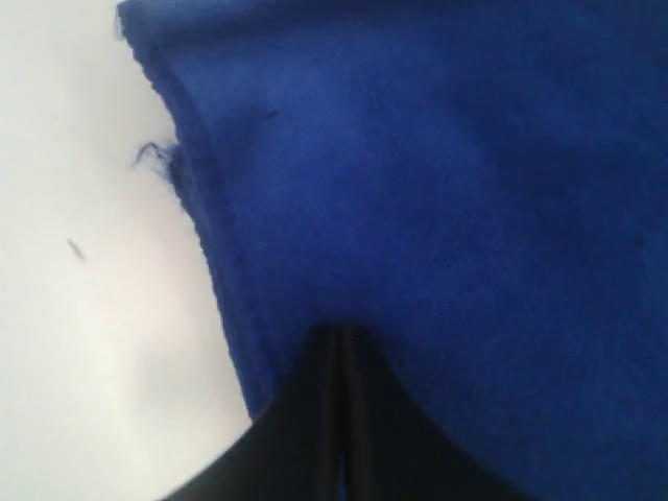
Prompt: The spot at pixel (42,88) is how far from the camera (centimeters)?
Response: Around 13.6 cm.

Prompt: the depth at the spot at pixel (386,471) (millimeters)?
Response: Approximately 65 mm.

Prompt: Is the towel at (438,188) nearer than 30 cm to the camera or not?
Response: yes

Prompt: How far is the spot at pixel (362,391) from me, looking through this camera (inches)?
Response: It's roughly 3.4 in from the lens.

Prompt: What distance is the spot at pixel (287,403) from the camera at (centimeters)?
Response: Looks like 8.3 cm.

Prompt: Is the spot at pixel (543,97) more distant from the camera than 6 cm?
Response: yes

